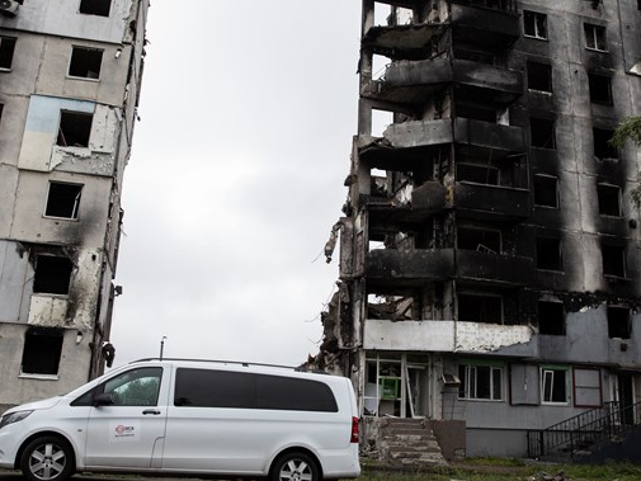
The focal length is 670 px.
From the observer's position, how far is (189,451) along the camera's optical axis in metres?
9.98

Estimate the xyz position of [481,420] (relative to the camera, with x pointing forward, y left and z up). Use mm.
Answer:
(27929, -6691, -7500)

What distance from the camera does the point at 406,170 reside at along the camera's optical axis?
111 ft

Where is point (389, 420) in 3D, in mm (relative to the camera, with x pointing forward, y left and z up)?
(25576, -2618, -6910)

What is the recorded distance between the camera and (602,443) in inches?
1016

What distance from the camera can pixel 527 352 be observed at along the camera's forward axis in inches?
1117

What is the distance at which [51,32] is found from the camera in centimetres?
2789

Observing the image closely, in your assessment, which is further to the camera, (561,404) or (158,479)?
(561,404)

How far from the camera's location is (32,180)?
26.1m

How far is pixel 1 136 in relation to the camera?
26.4m

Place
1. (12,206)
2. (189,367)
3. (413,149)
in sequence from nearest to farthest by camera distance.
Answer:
(189,367) → (12,206) → (413,149)

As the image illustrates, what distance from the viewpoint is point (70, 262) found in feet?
85.7

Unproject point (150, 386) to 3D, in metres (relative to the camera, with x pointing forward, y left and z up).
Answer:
(10.28, 2.66, -2.28)

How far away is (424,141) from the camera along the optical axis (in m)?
30.1

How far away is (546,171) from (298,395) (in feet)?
80.0

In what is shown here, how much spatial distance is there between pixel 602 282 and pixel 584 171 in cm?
535

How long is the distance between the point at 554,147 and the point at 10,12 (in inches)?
995

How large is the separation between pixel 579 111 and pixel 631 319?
10.3 metres

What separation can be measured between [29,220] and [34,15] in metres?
9.17

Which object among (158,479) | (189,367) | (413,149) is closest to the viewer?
(189,367)

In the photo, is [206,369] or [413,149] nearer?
[206,369]

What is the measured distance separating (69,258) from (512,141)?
19949 millimetres

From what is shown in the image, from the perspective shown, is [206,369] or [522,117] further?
[522,117]
